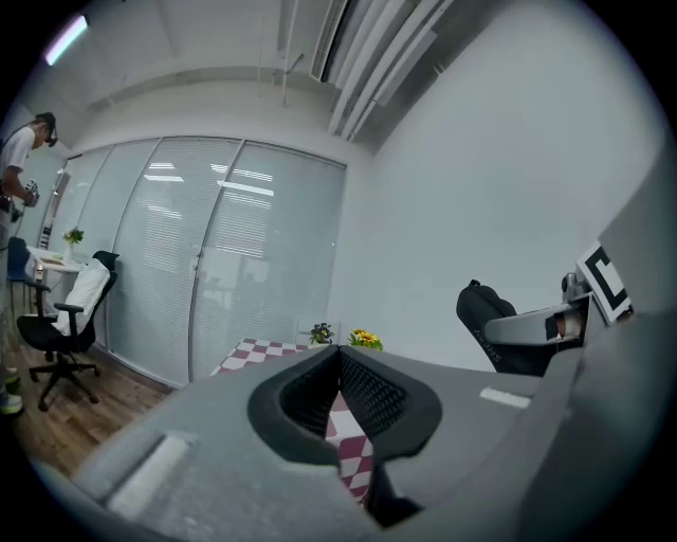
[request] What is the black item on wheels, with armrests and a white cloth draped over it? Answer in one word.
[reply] Chair
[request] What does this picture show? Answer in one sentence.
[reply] A fisheye view past a gray gripper with black fingers shows an office room with a checkered tabletop, flowers, frosted glass panels, a black office chair and a person standing at the left.
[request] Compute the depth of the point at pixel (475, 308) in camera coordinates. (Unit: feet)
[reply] 0.5 feet
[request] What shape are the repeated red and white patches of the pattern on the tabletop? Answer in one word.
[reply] Square
